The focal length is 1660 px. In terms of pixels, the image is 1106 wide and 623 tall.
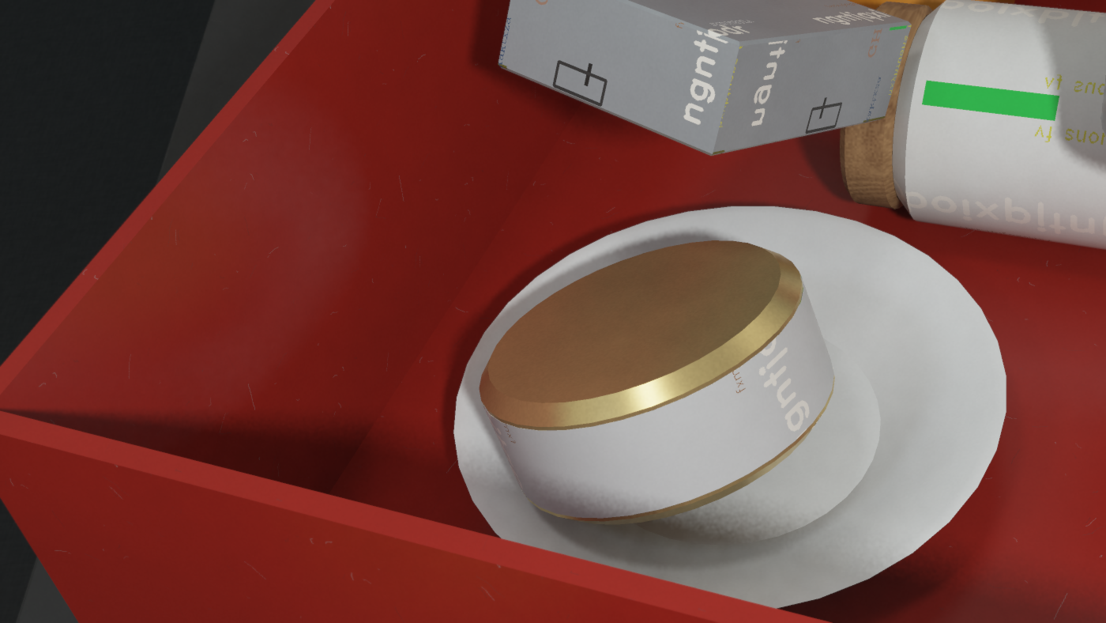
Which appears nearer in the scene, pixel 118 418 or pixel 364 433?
pixel 118 418

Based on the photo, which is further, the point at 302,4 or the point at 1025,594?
the point at 302,4

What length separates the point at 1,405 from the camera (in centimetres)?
33.5

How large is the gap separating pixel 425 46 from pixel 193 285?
114 mm

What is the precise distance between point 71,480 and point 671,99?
0.163 metres

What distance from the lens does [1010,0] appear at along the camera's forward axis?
0.517 meters

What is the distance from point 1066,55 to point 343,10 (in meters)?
0.190

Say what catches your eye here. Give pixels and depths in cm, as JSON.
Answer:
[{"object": "can", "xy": [659, 383], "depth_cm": 37.7}, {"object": "jar", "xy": [991, 123], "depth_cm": 44.3}]

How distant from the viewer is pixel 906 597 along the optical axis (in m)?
0.402

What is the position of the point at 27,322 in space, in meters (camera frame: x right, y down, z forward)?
(-0.529, 0.012, 1.673)

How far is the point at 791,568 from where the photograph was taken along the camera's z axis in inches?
15.66

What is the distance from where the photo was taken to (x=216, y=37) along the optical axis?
0.642m

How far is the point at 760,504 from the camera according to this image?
42.5cm

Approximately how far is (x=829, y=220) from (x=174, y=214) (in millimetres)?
192

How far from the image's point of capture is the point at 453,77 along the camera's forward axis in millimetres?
482

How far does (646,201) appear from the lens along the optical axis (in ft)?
1.720

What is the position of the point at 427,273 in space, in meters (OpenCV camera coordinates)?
(-0.037, -0.011, 0.488)

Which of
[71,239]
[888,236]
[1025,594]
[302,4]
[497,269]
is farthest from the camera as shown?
[71,239]
